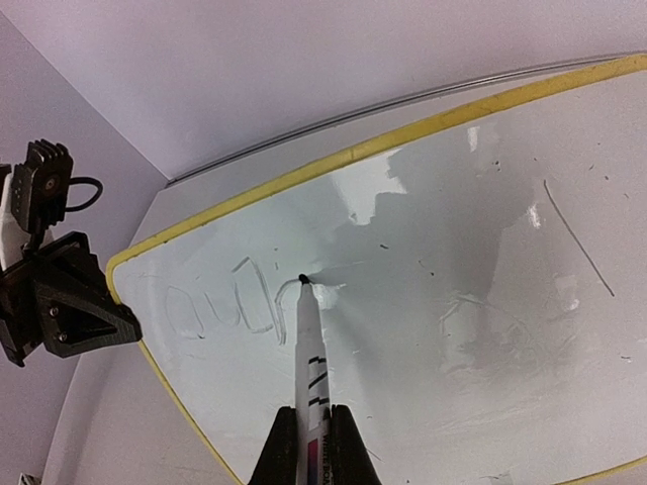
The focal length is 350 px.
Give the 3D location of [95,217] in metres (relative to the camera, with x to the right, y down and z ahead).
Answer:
(-0.470, -0.054, 0.642)

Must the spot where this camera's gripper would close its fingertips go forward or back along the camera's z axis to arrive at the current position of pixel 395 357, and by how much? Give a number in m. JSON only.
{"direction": "forward", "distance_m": 0.042}

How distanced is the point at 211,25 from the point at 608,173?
559 mm

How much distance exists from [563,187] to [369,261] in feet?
0.241

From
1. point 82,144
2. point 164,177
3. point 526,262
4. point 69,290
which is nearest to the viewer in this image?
point 526,262

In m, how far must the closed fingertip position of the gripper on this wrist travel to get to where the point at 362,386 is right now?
0.057

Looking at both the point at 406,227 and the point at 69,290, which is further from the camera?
the point at 69,290

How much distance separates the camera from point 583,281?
0.101m

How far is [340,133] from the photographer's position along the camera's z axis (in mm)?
498

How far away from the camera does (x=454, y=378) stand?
0.131 metres

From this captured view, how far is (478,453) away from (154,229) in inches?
26.33

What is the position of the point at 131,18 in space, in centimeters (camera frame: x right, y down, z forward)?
(-31.7, -38.7, 45.7)

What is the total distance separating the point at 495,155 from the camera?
0.097 meters

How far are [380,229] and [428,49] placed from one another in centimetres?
44.1

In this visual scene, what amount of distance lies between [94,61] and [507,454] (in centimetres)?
82.5

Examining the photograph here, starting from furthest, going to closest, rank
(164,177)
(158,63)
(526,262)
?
(164,177) > (158,63) > (526,262)

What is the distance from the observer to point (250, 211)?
132mm

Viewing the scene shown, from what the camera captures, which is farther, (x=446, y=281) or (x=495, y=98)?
(x=446, y=281)

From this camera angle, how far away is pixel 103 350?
509mm

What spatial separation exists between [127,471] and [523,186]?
0.485 metres

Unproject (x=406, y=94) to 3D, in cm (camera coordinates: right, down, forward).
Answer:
(14.3, -23.4, 50.3)

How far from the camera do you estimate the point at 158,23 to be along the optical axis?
1.524ft

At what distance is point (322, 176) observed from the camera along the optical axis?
0.385ft

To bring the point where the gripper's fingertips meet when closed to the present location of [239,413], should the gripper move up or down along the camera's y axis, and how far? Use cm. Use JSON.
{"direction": "down", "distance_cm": 4.7}

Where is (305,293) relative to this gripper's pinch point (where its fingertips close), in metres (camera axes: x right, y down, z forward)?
(-0.006, -0.031, 0.042)

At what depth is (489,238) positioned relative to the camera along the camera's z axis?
0.354 ft

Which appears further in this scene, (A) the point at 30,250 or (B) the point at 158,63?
(B) the point at 158,63
